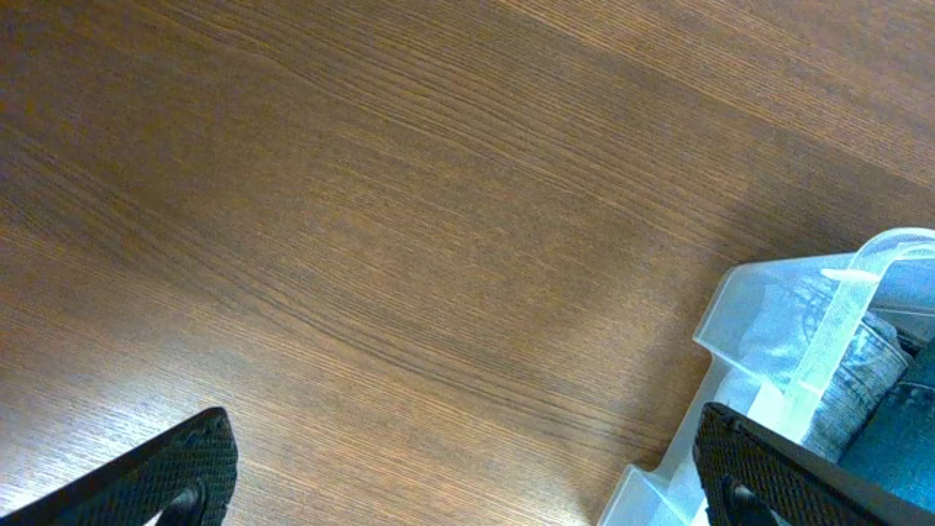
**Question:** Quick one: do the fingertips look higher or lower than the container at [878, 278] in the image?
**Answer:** lower

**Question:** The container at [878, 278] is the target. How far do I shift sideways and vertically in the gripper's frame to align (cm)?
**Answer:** right 18.5, down 2.6

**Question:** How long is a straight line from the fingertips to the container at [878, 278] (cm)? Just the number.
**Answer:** 22.1

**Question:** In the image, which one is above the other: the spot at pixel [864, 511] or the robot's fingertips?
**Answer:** the robot's fingertips

